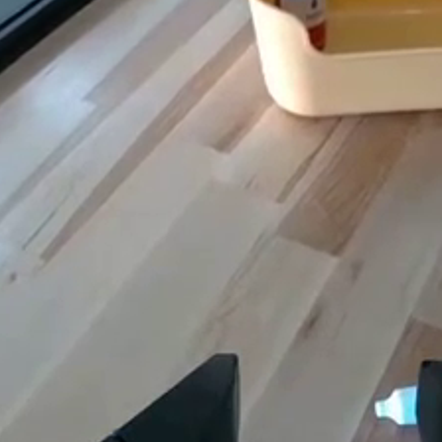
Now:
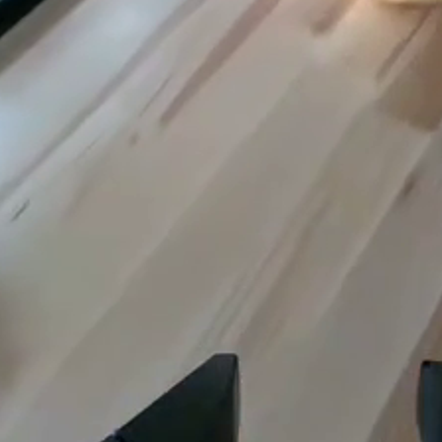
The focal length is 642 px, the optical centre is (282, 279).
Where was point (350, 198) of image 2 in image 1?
[246, 337]
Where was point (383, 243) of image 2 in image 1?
[282, 390]
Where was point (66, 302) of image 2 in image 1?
out of view
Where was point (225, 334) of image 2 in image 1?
out of view
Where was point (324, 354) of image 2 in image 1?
out of view
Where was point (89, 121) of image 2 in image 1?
out of view
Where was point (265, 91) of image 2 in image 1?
[160, 218]
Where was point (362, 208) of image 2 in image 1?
[259, 348]
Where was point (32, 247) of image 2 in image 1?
out of view
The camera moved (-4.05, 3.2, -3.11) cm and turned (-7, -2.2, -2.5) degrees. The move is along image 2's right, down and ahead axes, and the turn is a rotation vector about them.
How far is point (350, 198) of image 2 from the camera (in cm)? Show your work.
Same point in image 1: (246, 337)
Lens distortion: small
With the camera's turn undone = (246, 337) rotated by (7, 2.2, 2.5) degrees = (270, 257)
Disparity in x = 270 - 350 = -80 px
Pixels from centre = 270 - 282 = -12 px
Depth = (focal length * move right - pixels from centre * move ahead) / disparity = (642 * (-4.05) - (-12) * (-3.11)) / (-80) = (-2600.1 - 37.32) / (-80) = -2637.42 / (-80) = 33.0 cm
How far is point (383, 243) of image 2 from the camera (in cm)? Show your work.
Same point in image 1: (282, 390)
Lens distortion: small
With the camera's turn undone = (282, 390) rotated by (7, 2.2, 2.5) degrees = (303, 311)
Disparity in x = 303 - 383 = -80 px
Pixels from centre = 303 - 282 = 21 px
Depth = (focal length * move right - pixels from centre * move ahead) / disparity = (642 * (-4.05) - 21 * (-3.11)) / (-80) = (-2600.1 - (-65.31)) / (-80) = -2534.79 / (-80) = 31.7 cm
